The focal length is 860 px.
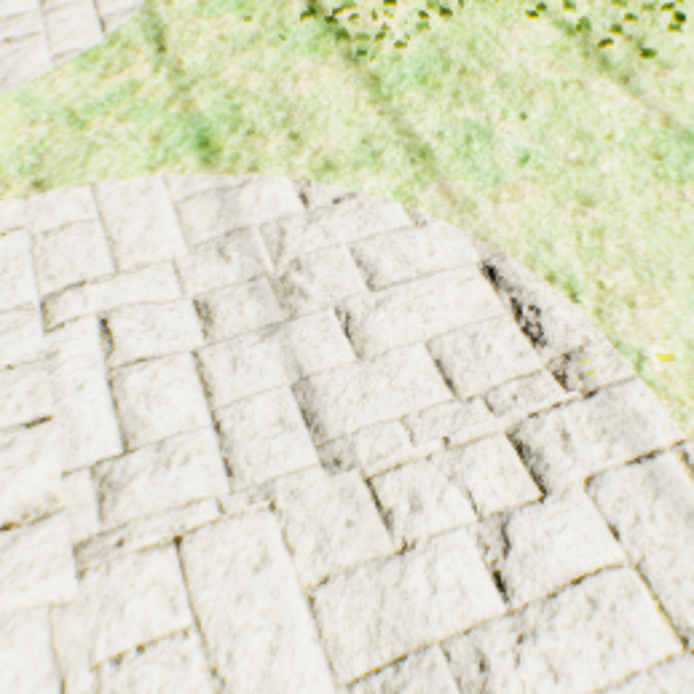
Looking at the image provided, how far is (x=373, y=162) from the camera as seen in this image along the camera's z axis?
5043mm

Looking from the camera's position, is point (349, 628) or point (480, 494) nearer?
point (349, 628)

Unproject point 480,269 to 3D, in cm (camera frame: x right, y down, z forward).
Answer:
(71, -41, 436)

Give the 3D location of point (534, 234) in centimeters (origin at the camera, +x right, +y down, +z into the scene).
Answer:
(102, -61, 451)

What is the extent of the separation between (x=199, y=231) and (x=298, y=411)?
1397 millimetres

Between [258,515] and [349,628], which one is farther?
[258,515]

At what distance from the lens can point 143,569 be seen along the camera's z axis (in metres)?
3.42

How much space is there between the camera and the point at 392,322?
4.16 metres

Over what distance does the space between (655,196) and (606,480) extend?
6.30ft

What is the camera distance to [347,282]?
4.37 meters

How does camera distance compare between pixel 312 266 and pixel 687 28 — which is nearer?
pixel 312 266

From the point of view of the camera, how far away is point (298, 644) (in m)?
3.16

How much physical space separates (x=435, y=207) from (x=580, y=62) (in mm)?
1805

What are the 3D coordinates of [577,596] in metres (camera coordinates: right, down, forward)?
(0.87, 0.92, 3.17)

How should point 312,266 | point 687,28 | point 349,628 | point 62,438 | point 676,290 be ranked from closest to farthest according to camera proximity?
point 349,628 < point 62,438 < point 676,290 < point 312,266 < point 687,28

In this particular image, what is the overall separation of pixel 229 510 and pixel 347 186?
2137 mm

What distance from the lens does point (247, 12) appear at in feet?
21.0

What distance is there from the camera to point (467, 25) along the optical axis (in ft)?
19.8

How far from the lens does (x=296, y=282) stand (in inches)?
174

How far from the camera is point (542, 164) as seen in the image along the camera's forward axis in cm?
490

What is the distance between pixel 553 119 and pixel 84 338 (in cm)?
304

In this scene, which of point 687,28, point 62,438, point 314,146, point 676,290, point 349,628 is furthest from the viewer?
point 687,28

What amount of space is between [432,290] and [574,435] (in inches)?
42.4
